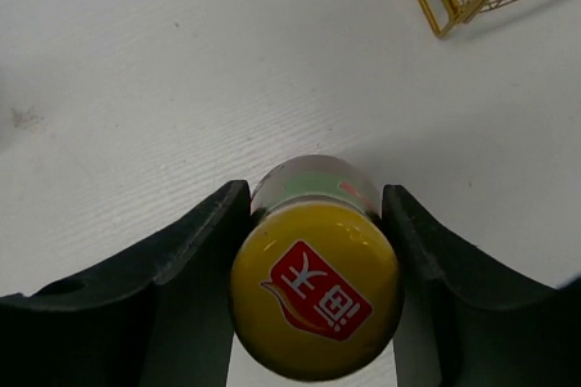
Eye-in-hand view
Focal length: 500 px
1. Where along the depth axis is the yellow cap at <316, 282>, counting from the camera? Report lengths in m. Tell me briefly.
The yellow cap at <316, 282> is at a depth of 0.092 meters.
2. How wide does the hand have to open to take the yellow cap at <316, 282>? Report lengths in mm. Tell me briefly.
The yellow cap at <316, 282> is approximately 32 millimeters in width.
